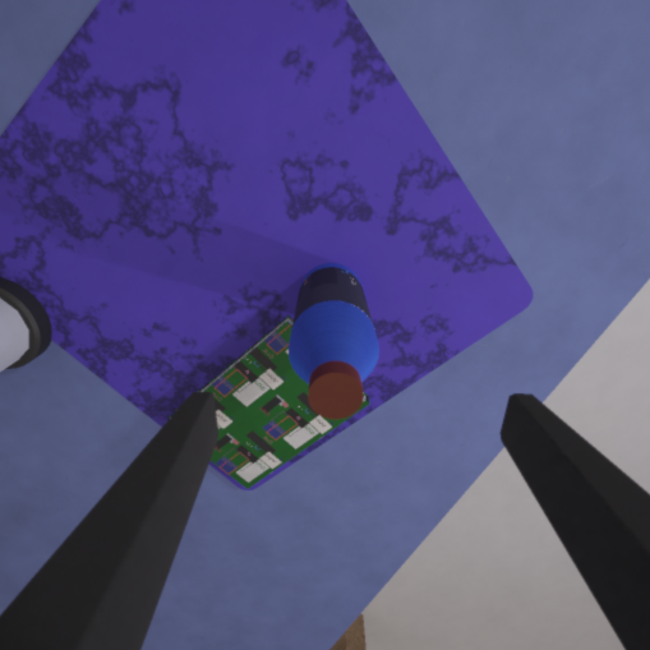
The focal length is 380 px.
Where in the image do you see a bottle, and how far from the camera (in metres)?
(333, 340), 0.225 metres

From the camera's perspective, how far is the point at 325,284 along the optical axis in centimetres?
29.2

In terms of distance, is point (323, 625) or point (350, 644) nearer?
point (323, 625)

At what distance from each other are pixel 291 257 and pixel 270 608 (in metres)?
0.528

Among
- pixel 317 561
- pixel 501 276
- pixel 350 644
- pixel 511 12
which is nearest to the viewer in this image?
pixel 511 12

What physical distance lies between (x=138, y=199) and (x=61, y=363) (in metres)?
0.195

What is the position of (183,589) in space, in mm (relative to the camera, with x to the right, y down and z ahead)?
(-204, 379, 539)

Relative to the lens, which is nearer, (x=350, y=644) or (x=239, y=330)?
(x=239, y=330)

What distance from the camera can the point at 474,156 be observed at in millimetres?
317

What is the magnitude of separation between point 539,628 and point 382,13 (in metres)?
2.283

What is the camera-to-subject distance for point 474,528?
55.53 inches

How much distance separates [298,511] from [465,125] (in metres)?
0.453

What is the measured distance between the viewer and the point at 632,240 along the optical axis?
0.344 meters

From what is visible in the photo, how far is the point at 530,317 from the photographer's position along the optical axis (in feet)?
1.225

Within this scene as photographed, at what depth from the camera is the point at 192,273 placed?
1.163 feet

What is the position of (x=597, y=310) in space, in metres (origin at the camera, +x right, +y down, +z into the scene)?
(0.263, -0.014, 0.371)

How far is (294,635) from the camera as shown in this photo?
584mm

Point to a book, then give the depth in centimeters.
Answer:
(264, 410), 39.6 centimeters

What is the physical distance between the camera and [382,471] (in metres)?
0.451
